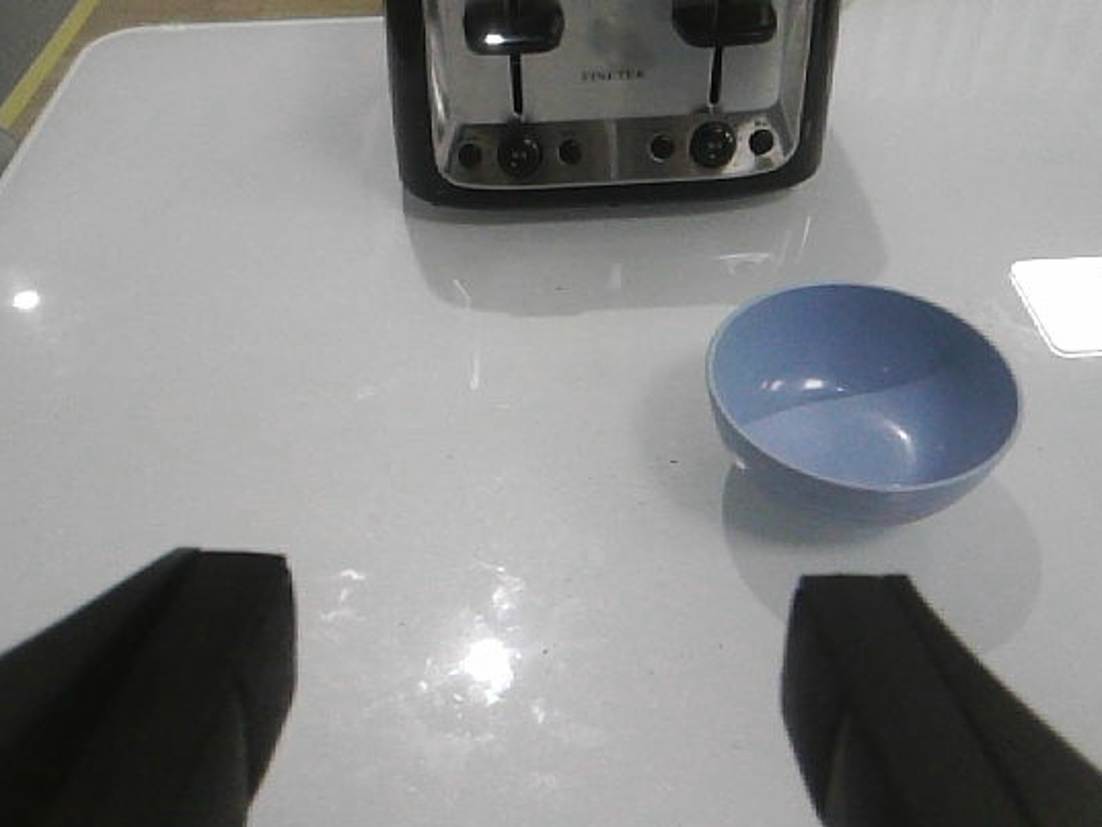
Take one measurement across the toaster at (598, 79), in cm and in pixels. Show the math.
Real size ≈ 25.8 cm
Endpoints: (391, 79), (829, 79)
Apparent size = 829 - 391 = 438 px
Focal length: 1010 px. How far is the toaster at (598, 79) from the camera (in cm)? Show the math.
Depth = focal length * real size / apparent size = 1010 * 25.8 / 438 = 59.5 cm
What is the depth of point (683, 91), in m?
0.59
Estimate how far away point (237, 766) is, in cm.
9.1
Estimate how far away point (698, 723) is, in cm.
39.3
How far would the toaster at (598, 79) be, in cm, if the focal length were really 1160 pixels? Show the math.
Depth = focal length * real size / apparent size = 1160 * 25.8 / 438 = 68.3 cm
